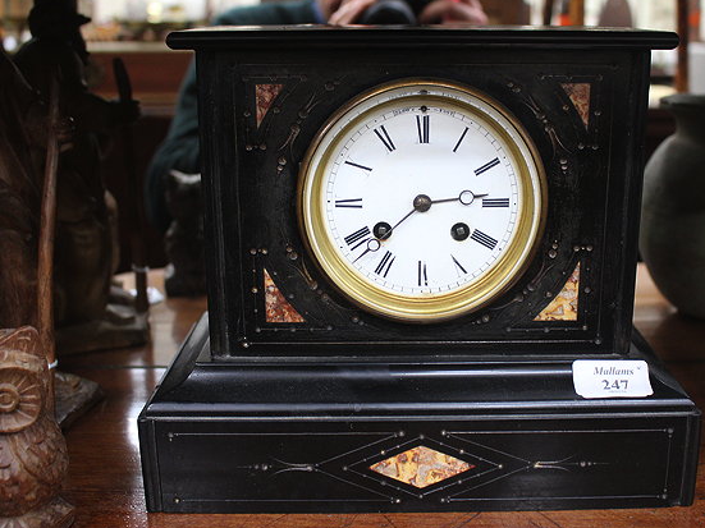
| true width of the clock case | 32 cm |
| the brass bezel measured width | 14 cm |
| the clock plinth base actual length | 30 cm |
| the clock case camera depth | 80 cm |
